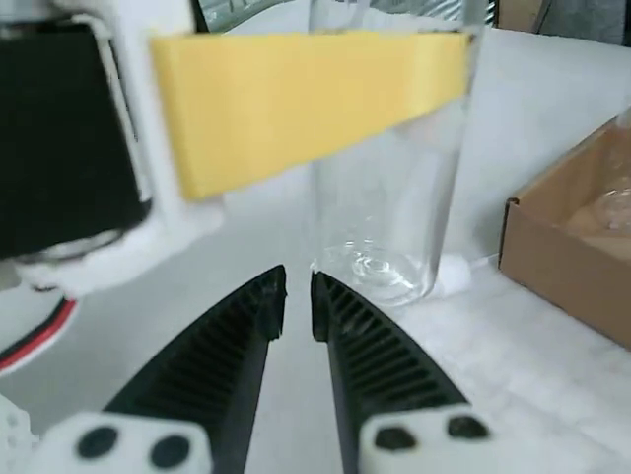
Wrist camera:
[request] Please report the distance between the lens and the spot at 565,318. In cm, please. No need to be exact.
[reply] 24 cm or so.
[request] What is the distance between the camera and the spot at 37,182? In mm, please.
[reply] I'd say 67 mm.
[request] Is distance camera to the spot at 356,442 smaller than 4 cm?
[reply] no
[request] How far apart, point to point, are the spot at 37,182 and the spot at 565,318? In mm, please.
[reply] Estimated: 244 mm.
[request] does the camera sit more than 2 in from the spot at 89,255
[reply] yes
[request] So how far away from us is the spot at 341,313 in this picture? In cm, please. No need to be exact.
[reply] Depth: 12 cm.
